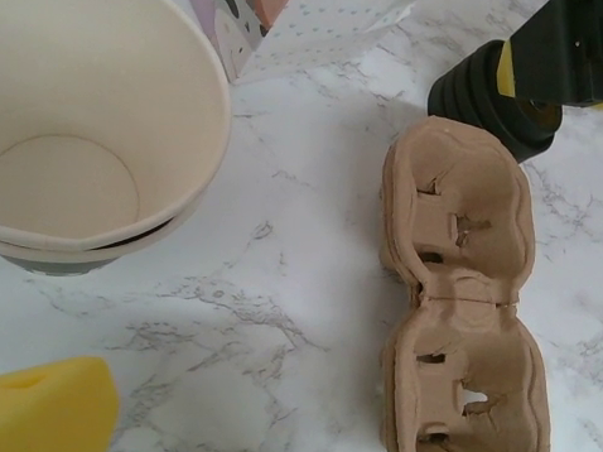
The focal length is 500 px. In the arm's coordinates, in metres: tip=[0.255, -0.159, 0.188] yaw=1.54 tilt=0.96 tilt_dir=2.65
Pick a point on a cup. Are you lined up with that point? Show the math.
Cup: pixel (92, 94)
Where the gripper would land if lowered vertically: (168, 384)
Gap right in the image ≈ -0.055 m
Gap up in the image ≈ 0.108 m
Image right, in the arm's axes = (cos(yaw), sin(yaw)) = (cos(1.54), sin(1.54)) = (0.031, 1.000)
Image up, in the arm's axes = (-sin(yaw), cos(yaw)) = (-1.000, 0.031)
Move = gap right × image right + gap up × image up = -0.055 × (0.031, 1.000) + 0.108 × (-1.000, 0.031) = (-0.110, -0.052) m
New position = tip + move = (0.255, -0.159) + (-0.110, -0.052) = (0.145, -0.211) m
Distance to move = √((-0.110)² + (-0.052)²) = 0.122 m
Lined up (within 0.02 m)? 0.122 ≥ 0.02, so no
